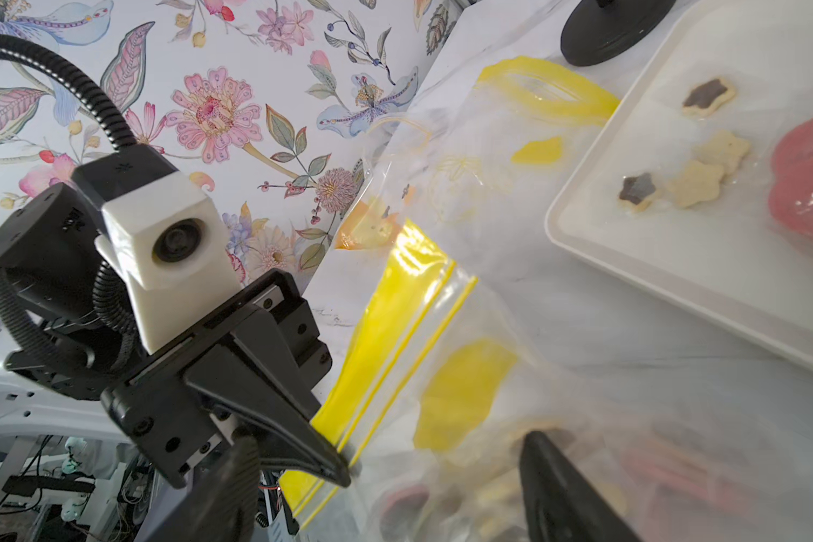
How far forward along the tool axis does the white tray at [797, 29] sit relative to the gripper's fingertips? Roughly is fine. Close to 220 mm.
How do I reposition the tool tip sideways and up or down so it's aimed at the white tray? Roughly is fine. The offset is 275 mm right and 107 mm up.
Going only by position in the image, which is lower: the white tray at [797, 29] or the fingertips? The fingertips are lower in the image.
